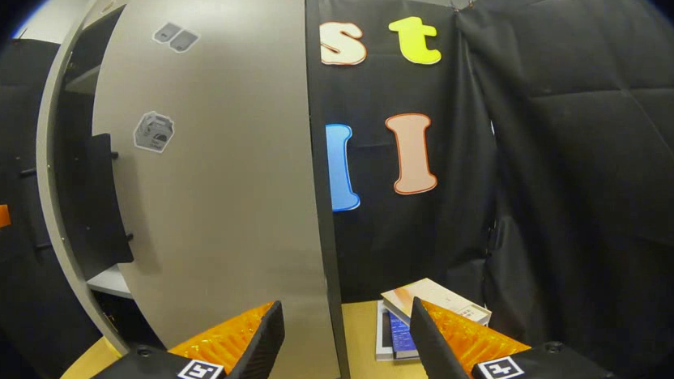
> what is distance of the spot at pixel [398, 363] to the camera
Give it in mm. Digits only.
478
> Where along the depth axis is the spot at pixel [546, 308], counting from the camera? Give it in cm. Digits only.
53.3
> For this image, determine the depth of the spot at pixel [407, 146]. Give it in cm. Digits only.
77.3
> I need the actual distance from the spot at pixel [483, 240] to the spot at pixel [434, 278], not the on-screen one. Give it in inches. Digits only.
9.3
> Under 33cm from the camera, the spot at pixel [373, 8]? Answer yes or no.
No
